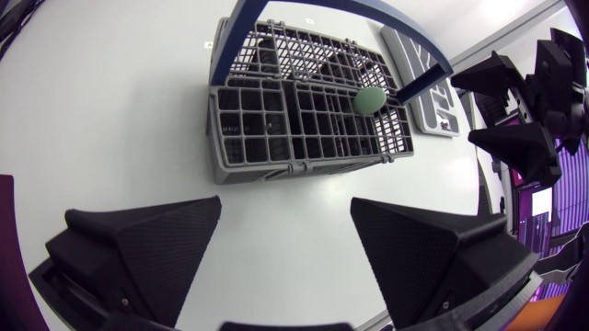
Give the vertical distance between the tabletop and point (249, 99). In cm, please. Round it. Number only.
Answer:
11
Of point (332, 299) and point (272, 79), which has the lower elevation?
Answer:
point (332, 299)
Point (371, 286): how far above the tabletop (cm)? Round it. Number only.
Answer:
0
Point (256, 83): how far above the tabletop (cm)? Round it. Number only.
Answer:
12
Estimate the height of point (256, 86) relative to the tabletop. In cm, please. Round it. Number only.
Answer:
12
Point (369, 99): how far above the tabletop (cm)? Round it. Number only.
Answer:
14
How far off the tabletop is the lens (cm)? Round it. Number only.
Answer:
26
